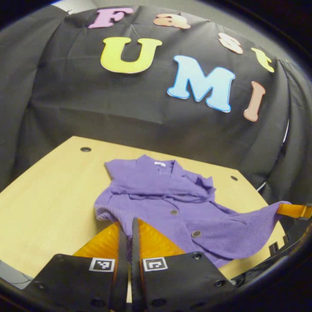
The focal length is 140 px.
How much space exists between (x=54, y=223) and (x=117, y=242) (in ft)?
0.96

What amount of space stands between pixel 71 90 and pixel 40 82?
32.1 centimetres

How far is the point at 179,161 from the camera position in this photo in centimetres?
81.7

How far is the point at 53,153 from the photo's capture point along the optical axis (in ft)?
1.74

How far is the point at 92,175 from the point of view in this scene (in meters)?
0.48

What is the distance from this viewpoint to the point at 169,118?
0.76 metres

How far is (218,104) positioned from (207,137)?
24.2cm

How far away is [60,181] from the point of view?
388 millimetres

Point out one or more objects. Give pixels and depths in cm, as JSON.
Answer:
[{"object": "table", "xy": [42, 208], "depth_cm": 26.2}, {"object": "garment", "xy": [171, 203], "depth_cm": 43.8}]

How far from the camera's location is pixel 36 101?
25.80 inches

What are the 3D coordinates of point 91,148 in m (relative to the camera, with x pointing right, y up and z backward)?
(-0.346, 0.049, -0.692)

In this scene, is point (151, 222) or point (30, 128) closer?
point (151, 222)

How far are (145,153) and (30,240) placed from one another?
72.5 cm

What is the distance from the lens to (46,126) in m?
0.75

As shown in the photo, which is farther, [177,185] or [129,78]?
[129,78]

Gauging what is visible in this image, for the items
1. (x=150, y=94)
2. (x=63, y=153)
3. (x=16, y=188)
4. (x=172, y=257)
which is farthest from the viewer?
(x=150, y=94)

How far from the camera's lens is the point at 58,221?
0.826ft

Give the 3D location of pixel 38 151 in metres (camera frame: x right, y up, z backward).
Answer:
(-0.962, 0.053, -0.850)
